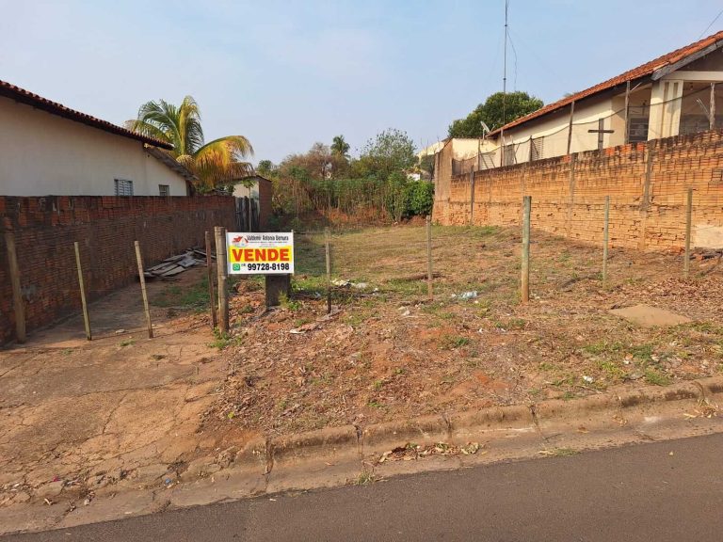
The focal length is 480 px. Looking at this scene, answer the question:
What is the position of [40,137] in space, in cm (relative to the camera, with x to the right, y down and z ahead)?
(-745, -310, 1111)

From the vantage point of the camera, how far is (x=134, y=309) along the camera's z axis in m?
8.49

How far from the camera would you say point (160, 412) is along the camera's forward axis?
14.4ft

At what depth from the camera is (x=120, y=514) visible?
3.08m

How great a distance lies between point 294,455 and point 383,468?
27.8 inches

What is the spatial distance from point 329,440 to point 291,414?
0.54 metres

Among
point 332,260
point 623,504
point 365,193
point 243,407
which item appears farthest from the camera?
point 365,193

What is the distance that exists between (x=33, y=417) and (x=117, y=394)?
70 cm

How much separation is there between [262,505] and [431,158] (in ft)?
137

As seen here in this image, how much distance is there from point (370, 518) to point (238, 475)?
1.12 metres

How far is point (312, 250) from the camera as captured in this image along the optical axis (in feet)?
58.9

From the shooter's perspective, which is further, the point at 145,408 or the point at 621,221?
the point at 621,221

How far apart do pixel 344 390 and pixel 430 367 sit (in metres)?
0.94

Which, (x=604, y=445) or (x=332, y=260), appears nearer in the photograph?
(x=604, y=445)

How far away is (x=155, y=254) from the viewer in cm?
1293

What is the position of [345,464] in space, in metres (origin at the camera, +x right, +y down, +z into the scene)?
(-0.12, 1.43, 3.53)

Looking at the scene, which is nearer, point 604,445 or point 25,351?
point 604,445

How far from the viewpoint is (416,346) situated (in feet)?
17.6

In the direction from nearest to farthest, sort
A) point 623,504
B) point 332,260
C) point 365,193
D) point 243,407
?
point 623,504, point 243,407, point 332,260, point 365,193

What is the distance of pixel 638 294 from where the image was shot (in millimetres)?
7582

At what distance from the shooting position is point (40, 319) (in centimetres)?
704

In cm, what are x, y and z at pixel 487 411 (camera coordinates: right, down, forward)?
(103, 115, 391)

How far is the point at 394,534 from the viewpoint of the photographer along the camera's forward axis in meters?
2.72
